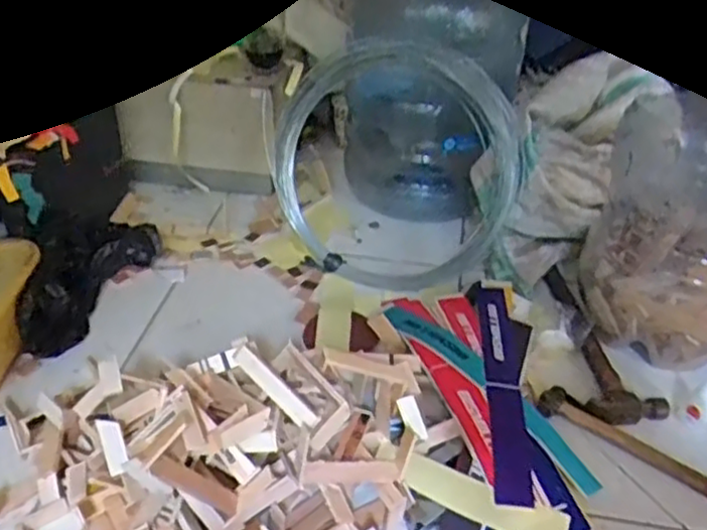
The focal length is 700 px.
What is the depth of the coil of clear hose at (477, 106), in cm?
95.7
